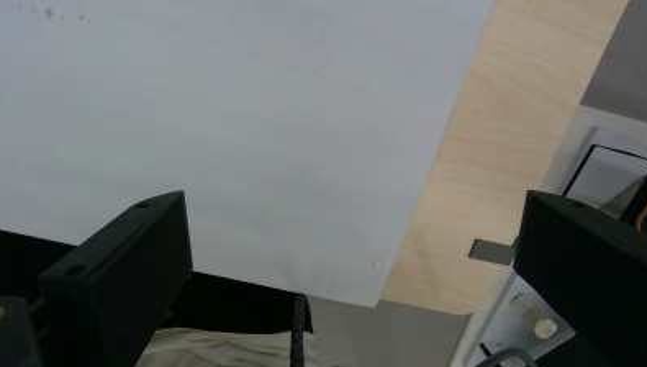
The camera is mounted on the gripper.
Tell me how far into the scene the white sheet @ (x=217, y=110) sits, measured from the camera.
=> 32.2 cm
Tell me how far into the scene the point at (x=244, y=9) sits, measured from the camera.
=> 29.9 cm
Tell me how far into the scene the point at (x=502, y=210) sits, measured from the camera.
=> 39.4 cm
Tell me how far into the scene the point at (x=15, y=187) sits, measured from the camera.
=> 33.0 cm
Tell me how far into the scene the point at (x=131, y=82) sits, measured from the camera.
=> 31.0 cm
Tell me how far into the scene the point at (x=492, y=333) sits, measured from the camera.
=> 139.5 cm
